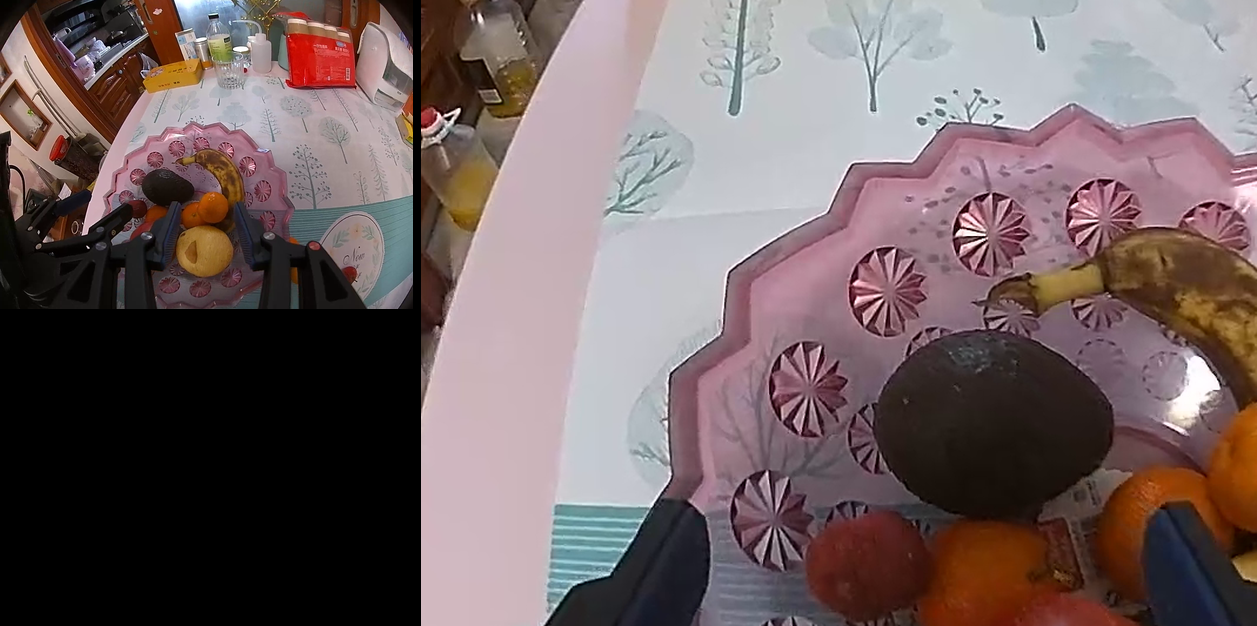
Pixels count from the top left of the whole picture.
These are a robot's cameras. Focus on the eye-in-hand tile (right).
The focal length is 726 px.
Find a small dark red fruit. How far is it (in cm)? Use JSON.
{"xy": [869, 566], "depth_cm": 18.4}
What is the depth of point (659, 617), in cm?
9.1
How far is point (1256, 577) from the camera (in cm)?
17.3
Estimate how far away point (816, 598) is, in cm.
19.8
